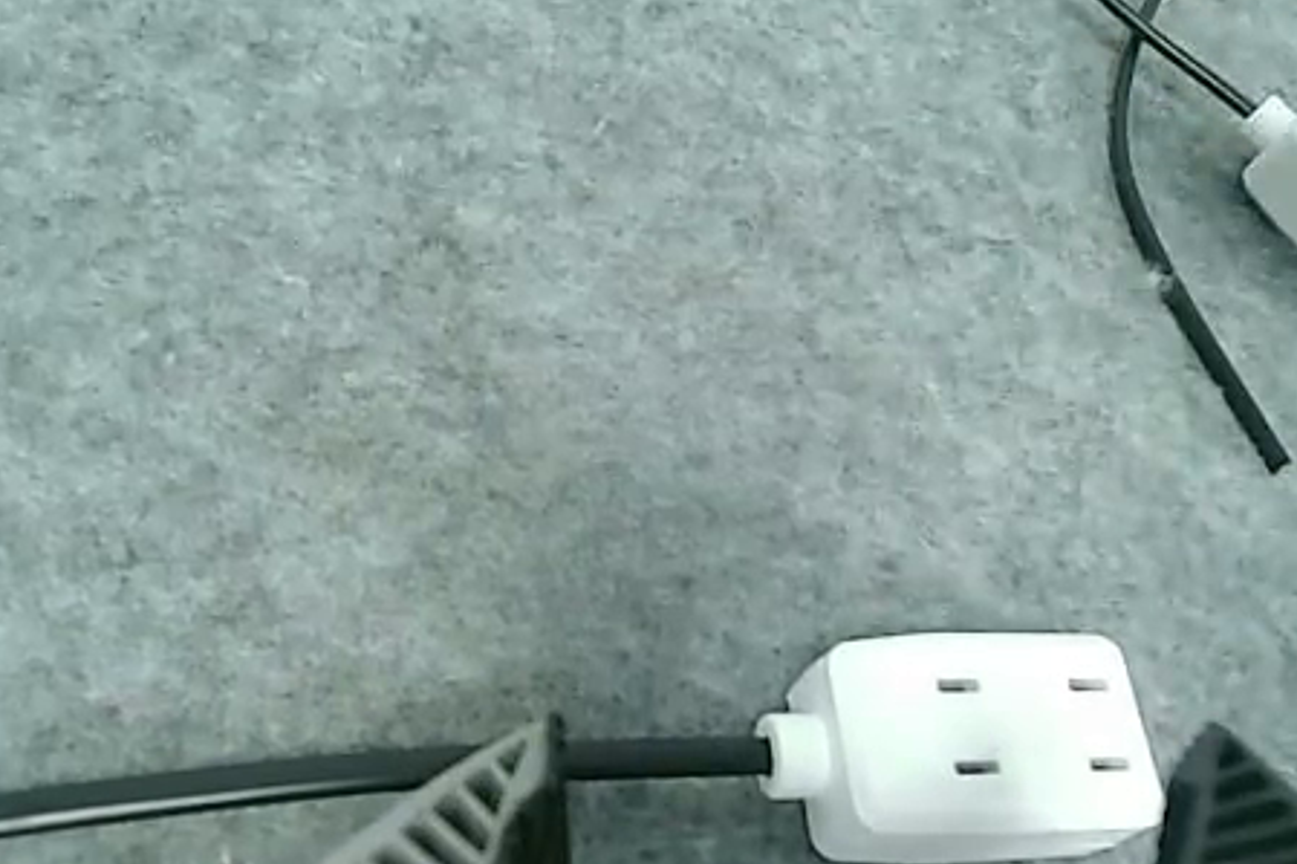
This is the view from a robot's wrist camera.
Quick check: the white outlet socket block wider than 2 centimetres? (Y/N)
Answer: Y.
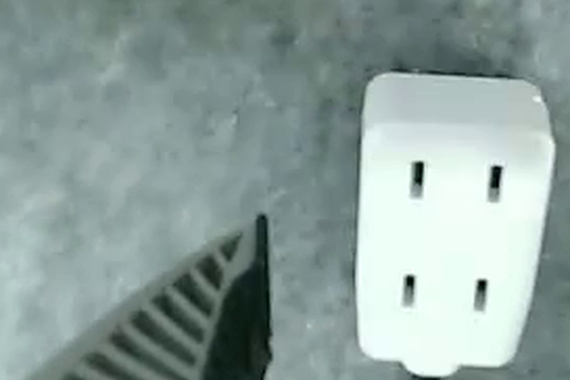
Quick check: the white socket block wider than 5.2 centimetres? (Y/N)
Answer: N.
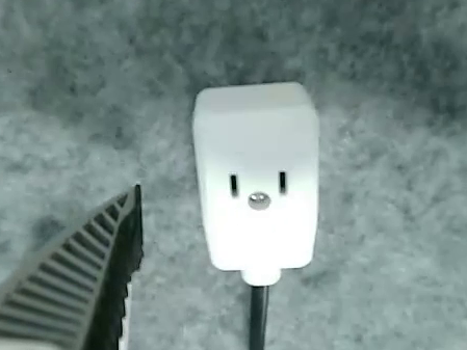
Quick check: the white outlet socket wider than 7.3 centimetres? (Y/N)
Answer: N.
